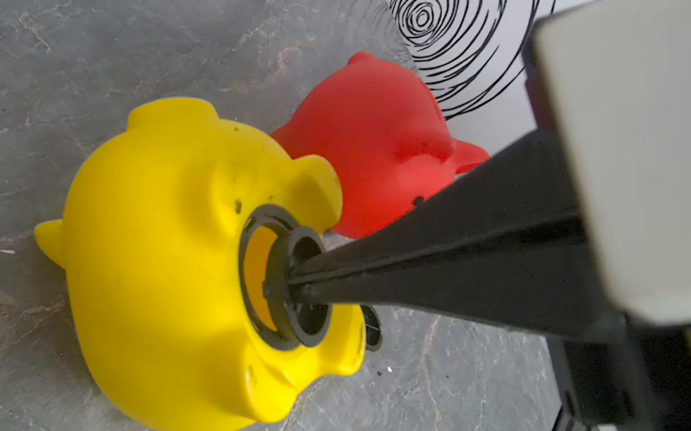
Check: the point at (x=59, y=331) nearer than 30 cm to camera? yes
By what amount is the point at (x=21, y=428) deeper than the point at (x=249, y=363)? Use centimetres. How much farther the point at (x=21, y=428) is than the point at (x=249, y=363) from the camera: 2.1 cm.
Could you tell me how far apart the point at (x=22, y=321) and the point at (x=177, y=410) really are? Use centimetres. The real-world distance between the point at (x=22, y=321) and the point at (x=177, y=410) is approximately 8.1 cm.
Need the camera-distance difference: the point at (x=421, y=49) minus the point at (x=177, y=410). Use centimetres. Compared with the point at (x=177, y=410), the point at (x=421, y=49) is farther from the lens by 63.1 cm.
